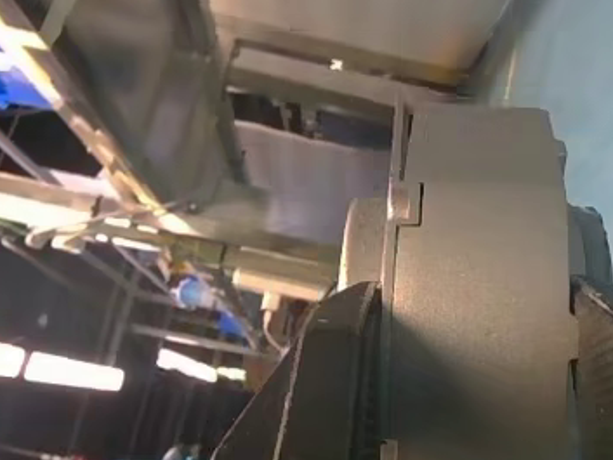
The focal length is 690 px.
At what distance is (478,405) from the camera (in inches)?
3.52

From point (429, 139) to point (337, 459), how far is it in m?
0.060

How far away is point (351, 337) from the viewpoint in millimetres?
79

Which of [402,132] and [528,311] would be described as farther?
[402,132]

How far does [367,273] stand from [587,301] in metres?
0.033

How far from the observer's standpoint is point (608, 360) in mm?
76

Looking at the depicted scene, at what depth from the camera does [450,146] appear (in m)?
0.108

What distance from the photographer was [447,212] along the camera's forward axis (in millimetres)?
98

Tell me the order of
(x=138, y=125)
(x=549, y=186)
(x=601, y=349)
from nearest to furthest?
(x=601, y=349) < (x=549, y=186) < (x=138, y=125)

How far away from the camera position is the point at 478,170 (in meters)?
0.103

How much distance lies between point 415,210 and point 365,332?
0.024 meters

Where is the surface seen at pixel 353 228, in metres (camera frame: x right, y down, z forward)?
(0.008, 0.000, 0.109)

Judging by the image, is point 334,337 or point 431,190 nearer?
point 334,337

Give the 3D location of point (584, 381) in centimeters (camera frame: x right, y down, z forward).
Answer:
(3.6, 2.0, 8.5)

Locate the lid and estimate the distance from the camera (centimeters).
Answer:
(474, 365), 9.0 centimeters

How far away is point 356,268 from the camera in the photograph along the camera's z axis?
0.104m

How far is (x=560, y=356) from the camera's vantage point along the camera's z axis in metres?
0.088
